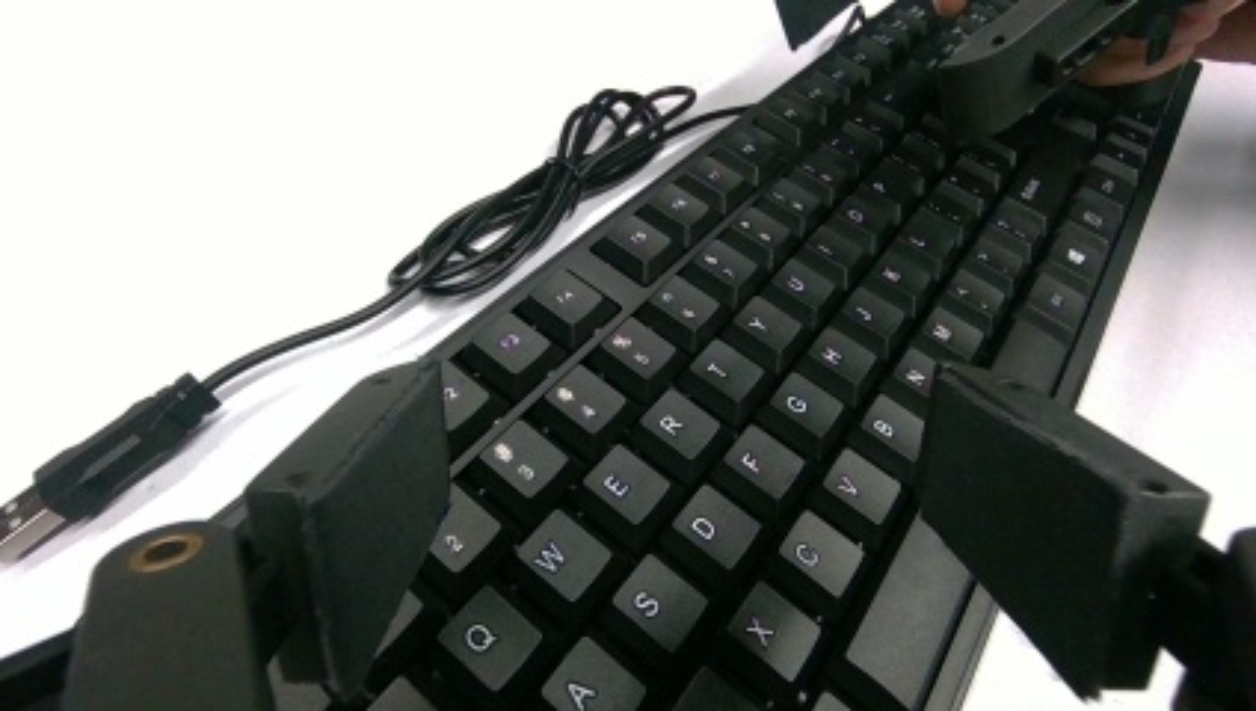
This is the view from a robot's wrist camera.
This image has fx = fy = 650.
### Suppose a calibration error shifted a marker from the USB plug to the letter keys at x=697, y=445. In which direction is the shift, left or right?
right

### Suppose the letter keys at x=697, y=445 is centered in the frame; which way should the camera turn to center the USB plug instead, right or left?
left

